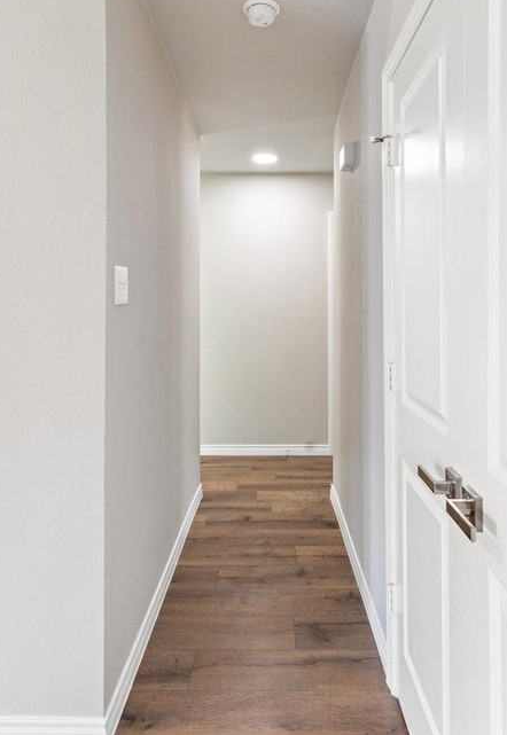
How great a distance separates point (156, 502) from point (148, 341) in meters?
0.70

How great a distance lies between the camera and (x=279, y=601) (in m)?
2.47

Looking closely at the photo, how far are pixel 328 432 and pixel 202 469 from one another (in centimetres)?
113

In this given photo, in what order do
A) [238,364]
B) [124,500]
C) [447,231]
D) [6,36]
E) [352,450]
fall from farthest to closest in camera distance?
1. [238,364]
2. [352,450]
3. [124,500]
4. [6,36]
5. [447,231]

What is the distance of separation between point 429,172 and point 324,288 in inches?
135

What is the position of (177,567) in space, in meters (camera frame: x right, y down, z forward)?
(-0.37, 0.95, 2.82)

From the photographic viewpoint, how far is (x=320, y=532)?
3.22 m

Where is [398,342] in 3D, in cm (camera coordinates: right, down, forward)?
(45, -8, 171)

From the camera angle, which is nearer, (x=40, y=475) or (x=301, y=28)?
(x=40, y=475)

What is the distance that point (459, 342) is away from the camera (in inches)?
44.5

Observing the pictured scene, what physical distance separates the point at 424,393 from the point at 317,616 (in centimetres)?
132

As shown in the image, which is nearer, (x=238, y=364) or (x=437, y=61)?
(x=437, y=61)

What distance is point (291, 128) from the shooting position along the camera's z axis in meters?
3.45

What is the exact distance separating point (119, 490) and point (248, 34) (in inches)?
73.3

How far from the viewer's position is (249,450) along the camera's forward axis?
16.0 feet

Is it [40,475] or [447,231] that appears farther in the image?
[40,475]

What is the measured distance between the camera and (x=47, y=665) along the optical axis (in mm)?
1690

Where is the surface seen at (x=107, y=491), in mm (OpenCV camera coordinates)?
(-426, 356, 1687)

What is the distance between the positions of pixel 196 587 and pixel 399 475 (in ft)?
4.28

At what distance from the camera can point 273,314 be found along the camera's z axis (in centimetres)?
478

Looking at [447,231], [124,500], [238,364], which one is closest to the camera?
[447,231]

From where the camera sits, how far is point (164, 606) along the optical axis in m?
2.46

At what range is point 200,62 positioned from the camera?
8.06ft
